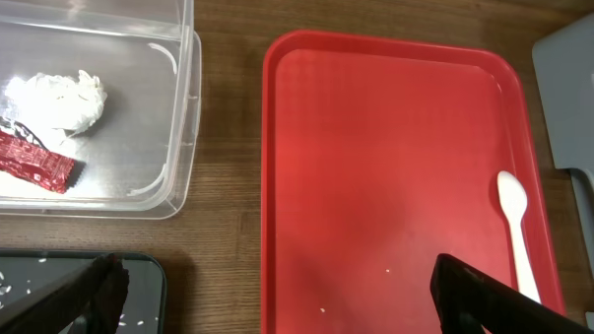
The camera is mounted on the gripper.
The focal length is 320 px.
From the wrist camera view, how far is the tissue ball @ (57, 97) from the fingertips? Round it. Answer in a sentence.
The Euclidean distance from the gripper fingertips to the tissue ball @ (57, 97) is 0.26 m.
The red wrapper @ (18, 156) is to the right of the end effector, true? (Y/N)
N.
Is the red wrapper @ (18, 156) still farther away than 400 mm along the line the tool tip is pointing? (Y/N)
N.
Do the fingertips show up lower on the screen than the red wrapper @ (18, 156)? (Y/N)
Y.
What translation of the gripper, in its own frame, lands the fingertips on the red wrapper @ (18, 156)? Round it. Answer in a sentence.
You'd move 0.21 m to the left, 0.04 m down and 0.16 m forward.
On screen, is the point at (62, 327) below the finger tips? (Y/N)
Y.
